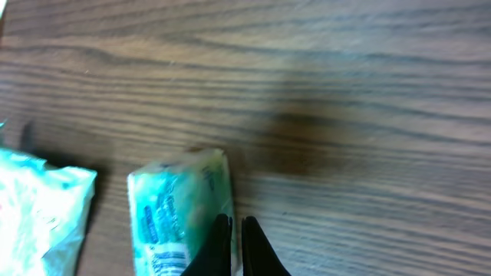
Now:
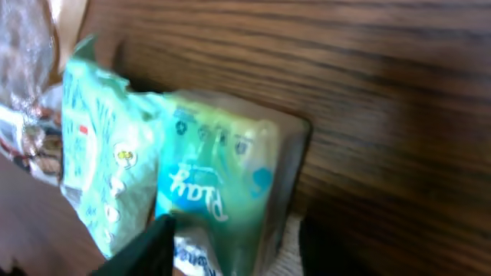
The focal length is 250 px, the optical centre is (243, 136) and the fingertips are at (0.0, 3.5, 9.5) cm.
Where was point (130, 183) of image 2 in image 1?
[55, 242]
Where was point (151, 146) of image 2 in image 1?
[72, 207]
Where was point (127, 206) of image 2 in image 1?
[54, 263]
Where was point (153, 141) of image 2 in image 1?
[73, 203]
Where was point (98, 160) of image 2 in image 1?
[17, 231]
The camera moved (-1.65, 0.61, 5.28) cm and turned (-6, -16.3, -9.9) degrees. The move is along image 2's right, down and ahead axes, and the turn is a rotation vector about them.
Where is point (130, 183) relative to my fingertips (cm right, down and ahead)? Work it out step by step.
Match in image 1: (55, 242)
Lens distortion: small, but the parallax is too slight for a reliable depth
Estimated depth ~ 11.5 cm
Right of the camera = (x - centre x) * depth / focal length = (130 - 243) * 11.5 / 250 = -5.2 cm
Down from the camera = (y - centre y) * depth / focal length = (183 - 136) * 11.5 / 250 = 2.2 cm
Offset = (right, down, depth) - fingertips = (-5.2, 2.2, 11.5) - (0.0, 3.5, 9.5) = (-5.2, -1.3, 2.0) cm
Is that point where the fingertips would close? no
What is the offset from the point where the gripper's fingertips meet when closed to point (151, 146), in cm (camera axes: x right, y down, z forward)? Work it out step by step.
Match in image 1: (72, 207)
Lens distortion: small
Corrected for the turn = (72, 207) rotated by (6, 16.3, 9.9) degrees = (157, 152)
Parallax in x = 157 - 151 = 6 px, too small to triangulate
Estimated depth ~ 10.6 cm
Right of the camera = (x - centre x) * depth / focal length = (151 - 243) * 10.6 / 250 = -3.9 cm
Down from the camera = (y - centre y) * depth / focal length = (146 - 136) * 10.6 / 250 = 0.4 cm
Offset = (right, down, depth) - fingertips = (-3.9, 0.4, 10.6) - (0.0, 3.5, 9.5) = (-3.9, -3.1, 1.1) cm
Is that point where the fingertips would close? no
